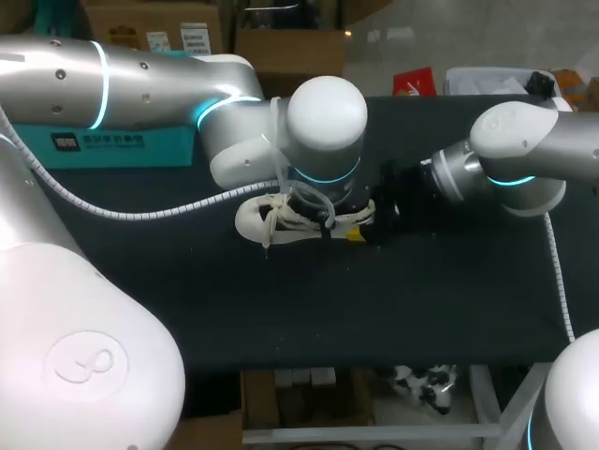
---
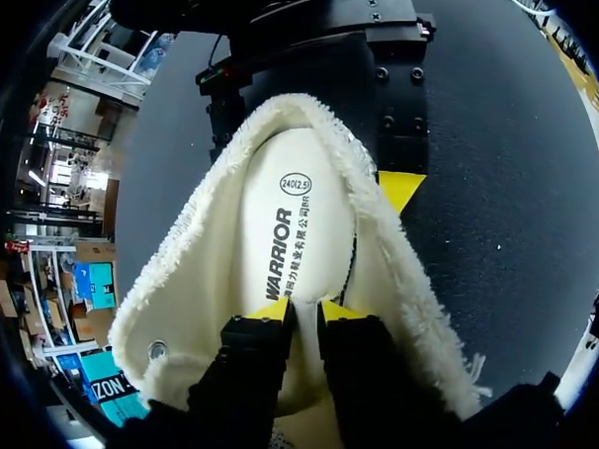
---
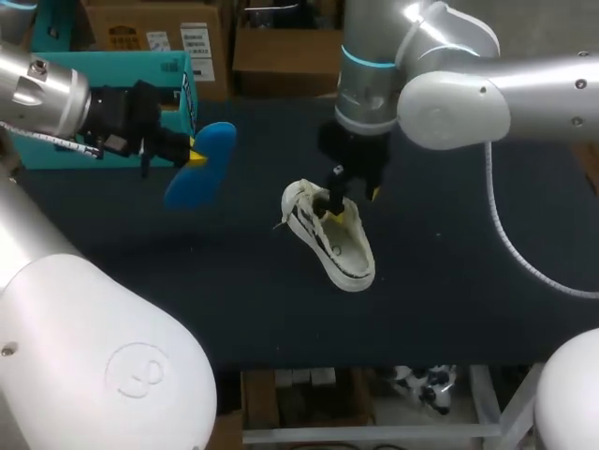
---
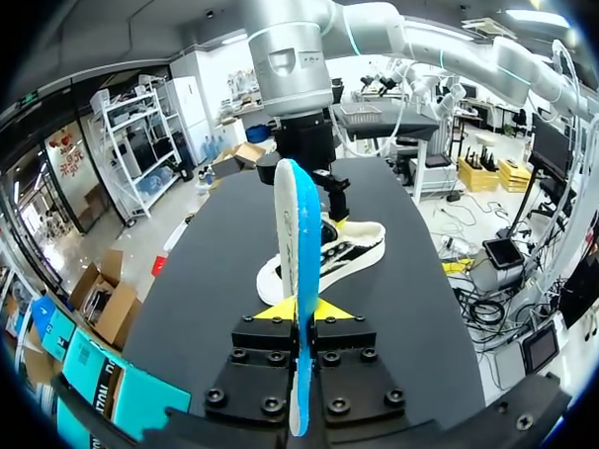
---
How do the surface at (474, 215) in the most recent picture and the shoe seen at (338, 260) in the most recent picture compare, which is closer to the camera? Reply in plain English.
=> The shoe seen at (338, 260) in the most recent picture is nearer the lens.
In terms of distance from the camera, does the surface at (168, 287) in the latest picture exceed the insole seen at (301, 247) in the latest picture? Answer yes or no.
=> yes
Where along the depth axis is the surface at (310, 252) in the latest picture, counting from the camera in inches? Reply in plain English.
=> Looks like 3.4 inches.
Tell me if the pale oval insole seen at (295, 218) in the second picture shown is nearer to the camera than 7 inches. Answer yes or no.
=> yes
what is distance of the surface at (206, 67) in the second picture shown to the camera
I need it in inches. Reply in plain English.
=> The camera is 7.3 inches from the surface at (206, 67) in the second picture shown.
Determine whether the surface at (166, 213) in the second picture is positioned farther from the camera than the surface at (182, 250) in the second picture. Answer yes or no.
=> yes
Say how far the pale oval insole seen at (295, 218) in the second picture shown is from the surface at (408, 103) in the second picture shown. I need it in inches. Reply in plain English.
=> Somewhere around 2.9 inches.
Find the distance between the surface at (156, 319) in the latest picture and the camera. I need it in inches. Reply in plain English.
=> Looks like 13.9 inches.
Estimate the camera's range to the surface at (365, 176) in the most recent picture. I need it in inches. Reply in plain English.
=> Approximately 25.8 inches.
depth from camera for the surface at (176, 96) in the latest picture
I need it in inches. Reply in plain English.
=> The depth is 109.1 inches.
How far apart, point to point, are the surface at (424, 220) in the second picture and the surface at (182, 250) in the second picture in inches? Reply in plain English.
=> Roughly 4.6 inches in a straight line.
